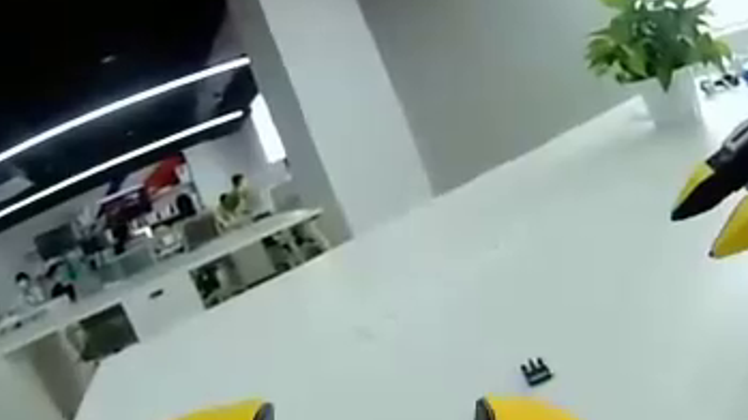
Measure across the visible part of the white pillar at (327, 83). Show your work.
Physical span ≈ 88.0 cm
Edges: (270, 105), (382, 63)
Span in pixels = √((382 − 270)² + (105 − 63)²) = 120 px
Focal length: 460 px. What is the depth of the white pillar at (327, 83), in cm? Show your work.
Distance = focal length × physical span / span in pixels = 460 × 88.0 / 120 = 337.3 cm
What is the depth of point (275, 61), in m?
3.073
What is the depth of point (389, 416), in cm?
34.5
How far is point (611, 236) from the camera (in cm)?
49.6
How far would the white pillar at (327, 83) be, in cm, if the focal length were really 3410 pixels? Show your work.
Distance = focal length × physical span / span in pixels = 3410 × 88.0 / 120 = 2500.7 cm
